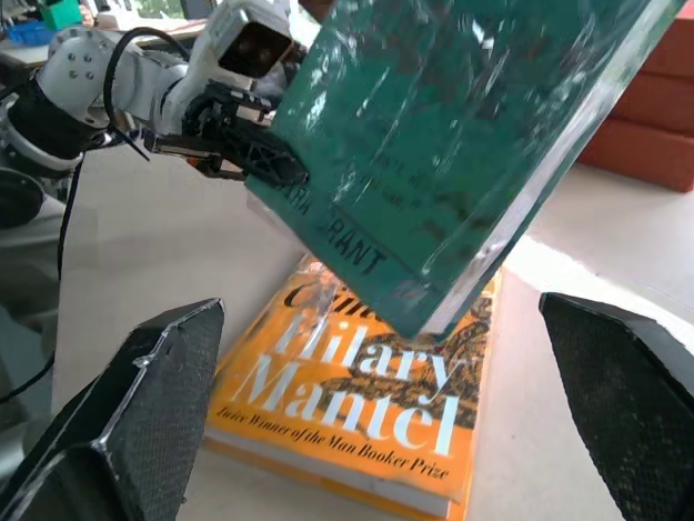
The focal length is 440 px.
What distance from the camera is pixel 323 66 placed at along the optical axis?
23.9 centimetres

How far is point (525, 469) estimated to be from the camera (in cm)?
22.5

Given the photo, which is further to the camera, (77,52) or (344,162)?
(77,52)

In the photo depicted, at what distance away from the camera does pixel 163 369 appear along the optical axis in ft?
0.232

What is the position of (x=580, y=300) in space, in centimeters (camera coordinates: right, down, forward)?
(4.7, 0.8, 8.9)

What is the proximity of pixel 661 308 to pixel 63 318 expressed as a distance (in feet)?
1.513

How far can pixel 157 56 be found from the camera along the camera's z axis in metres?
0.334

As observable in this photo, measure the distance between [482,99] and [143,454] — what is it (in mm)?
165

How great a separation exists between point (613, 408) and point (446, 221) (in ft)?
0.364

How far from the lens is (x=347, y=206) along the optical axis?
21.9cm

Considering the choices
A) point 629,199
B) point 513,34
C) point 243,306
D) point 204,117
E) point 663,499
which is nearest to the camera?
point 663,499

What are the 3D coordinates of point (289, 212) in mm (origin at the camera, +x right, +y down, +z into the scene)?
(-32, -27, 246)

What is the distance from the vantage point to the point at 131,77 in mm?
327

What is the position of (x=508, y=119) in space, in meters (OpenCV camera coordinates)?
(0.060, -0.053, 0.164)

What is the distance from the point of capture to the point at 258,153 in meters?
0.262

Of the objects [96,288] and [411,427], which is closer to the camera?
[411,427]

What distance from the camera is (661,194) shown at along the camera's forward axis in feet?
1.408

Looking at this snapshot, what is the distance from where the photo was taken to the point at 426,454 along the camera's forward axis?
20.9cm

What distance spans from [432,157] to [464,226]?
0.116 ft

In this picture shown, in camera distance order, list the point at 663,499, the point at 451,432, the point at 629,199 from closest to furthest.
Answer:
the point at 663,499 → the point at 451,432 → the point at 629,199

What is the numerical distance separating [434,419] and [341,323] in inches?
3.54

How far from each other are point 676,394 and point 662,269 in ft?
1.109

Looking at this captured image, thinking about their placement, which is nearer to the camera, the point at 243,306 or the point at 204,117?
the point at 204,117
